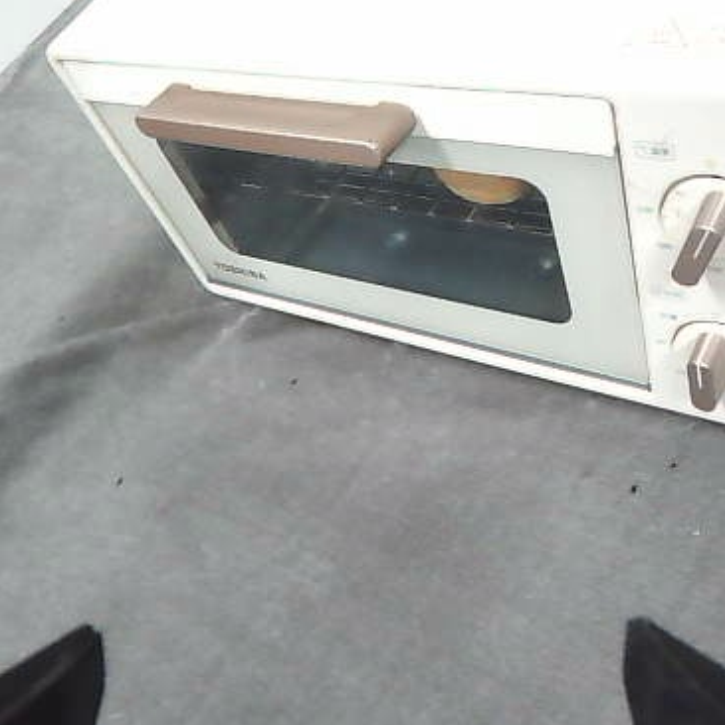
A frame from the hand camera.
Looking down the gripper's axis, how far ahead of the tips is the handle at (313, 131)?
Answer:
270mm.
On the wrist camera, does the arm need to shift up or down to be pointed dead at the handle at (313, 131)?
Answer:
Up.
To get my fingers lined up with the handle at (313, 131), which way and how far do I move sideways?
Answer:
Left by 20mm.
